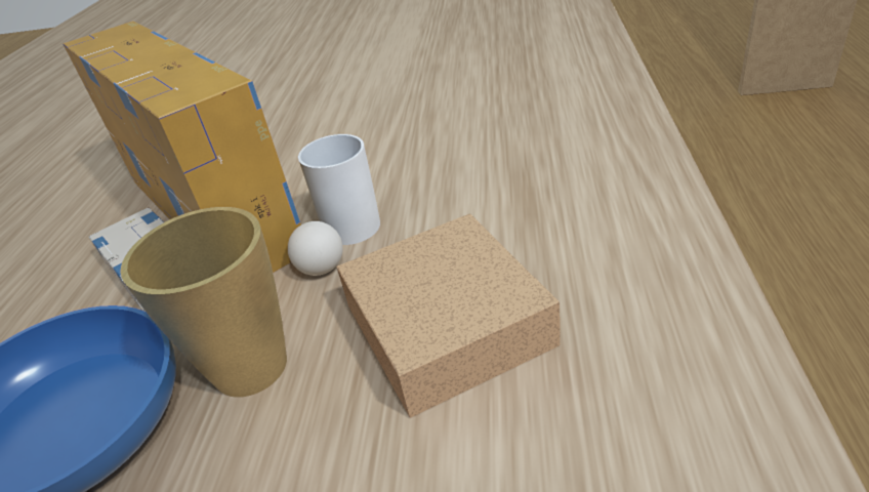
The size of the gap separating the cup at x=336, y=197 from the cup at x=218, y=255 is 0.096 m.
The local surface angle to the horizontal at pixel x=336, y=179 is 89°.
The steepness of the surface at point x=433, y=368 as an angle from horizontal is 90°.
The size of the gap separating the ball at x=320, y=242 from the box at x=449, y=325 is 0.034 m.
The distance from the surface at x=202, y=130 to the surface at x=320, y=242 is 0.113 m.
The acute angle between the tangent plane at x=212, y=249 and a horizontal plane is 84°.
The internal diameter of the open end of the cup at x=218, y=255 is 0.072 m.
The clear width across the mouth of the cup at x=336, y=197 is 0.049 m.
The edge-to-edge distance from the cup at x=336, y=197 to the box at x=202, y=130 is 0.017 m.
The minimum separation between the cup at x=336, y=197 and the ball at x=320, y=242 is 0.010 m.
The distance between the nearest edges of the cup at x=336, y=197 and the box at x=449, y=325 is 0.069 m.
